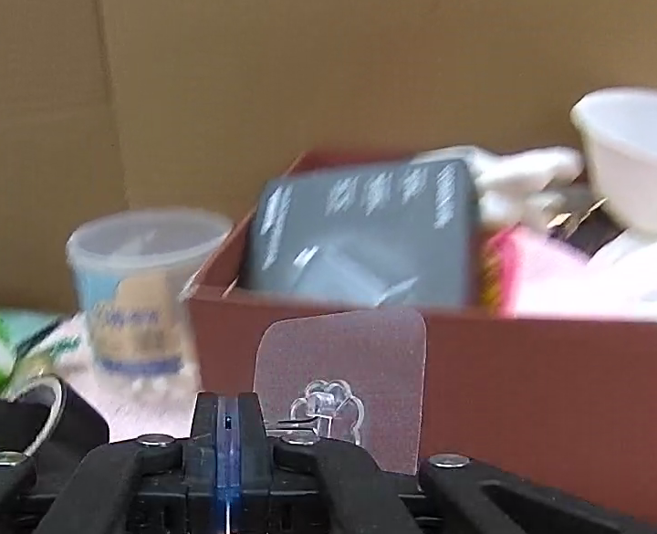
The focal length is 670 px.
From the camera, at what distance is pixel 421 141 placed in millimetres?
391

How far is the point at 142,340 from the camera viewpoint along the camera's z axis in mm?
350

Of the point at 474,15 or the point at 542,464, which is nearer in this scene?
the point at 542,464

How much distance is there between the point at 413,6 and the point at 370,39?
31 millimetres

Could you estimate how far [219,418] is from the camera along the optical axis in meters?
0.11

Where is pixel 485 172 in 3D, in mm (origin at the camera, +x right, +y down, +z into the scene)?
(76, -45, 321)

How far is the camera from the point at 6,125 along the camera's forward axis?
44.5cm

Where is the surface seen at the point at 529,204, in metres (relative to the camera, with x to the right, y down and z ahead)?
(0.097, -0.029, 0.316)

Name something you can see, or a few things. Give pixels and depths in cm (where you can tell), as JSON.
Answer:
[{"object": "clear adhesive hook", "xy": [339, 392]}, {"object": "open dark-red cardboard box", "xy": [577, 384], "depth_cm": 22.3}]

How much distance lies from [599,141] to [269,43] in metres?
0.20

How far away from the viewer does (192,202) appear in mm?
437

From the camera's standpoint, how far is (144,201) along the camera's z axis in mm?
446

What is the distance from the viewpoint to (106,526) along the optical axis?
0.229ft

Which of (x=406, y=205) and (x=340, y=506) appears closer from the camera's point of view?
(x=340, y=506)

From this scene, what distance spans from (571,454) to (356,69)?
0.24 metres

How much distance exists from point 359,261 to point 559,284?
83 millimetres

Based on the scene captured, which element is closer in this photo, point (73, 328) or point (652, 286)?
point (652, 286)

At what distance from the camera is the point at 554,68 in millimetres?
357
